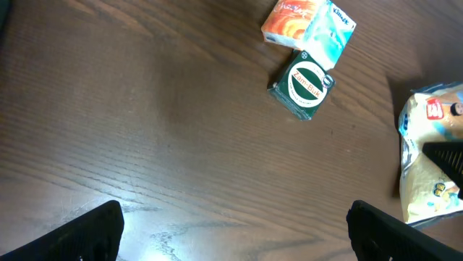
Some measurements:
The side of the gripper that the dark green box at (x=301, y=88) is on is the right.
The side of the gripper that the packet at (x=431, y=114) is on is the right.
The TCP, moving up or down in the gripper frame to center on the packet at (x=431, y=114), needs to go 51 millimeters down.
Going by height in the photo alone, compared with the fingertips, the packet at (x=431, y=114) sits higher.
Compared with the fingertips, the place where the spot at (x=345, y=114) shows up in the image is higher.
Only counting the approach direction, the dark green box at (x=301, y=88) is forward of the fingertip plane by 208 millimeters.
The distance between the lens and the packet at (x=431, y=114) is 326 millimeters.
